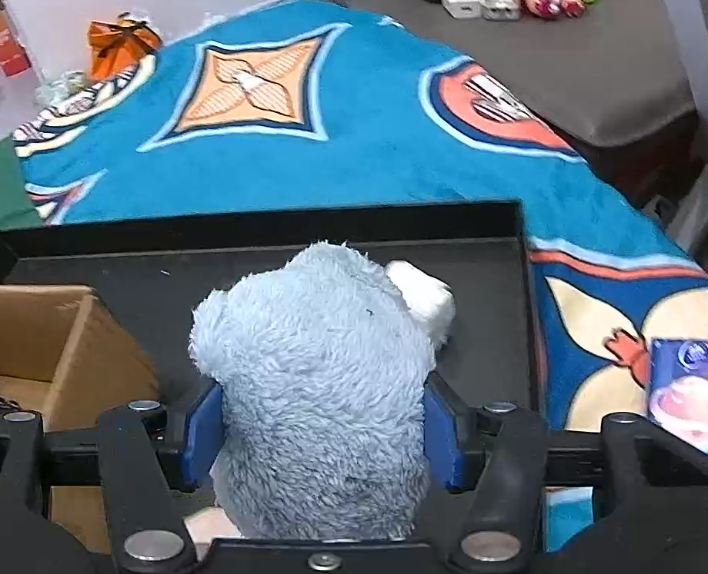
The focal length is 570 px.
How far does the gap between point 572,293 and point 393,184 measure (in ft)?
0.512

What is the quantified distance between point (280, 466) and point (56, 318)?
205 mm

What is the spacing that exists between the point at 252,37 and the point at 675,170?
0.553m

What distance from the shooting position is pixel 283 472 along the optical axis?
0.123 meters

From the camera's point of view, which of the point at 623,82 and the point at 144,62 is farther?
the point at 144,62

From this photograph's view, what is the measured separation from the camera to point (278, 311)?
12.9 centimetres

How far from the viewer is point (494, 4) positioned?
0.599m

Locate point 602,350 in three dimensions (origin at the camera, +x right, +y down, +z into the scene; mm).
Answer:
(137, 37, 295)

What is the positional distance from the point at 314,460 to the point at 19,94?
2.027 m

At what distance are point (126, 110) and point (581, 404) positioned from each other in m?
0.514

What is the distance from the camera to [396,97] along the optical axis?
0.471 meters

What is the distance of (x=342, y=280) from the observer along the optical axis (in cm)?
13.5

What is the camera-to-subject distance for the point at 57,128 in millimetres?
567

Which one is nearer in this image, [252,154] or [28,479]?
[28,479]

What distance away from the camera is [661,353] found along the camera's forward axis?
0.882ft

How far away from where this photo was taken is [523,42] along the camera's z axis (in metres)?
0.569

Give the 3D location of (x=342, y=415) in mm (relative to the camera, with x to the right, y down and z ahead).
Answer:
(-2, 28, 121)

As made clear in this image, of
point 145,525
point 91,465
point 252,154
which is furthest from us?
point 252,154

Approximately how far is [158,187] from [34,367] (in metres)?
0.205

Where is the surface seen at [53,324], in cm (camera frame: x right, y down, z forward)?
(-16.0, 2.3, 27.7)

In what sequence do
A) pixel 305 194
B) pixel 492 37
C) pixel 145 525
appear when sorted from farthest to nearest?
pixel 492 37, pixel 305 194, pixel 145 525

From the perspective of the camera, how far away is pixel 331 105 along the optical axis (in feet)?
1.598
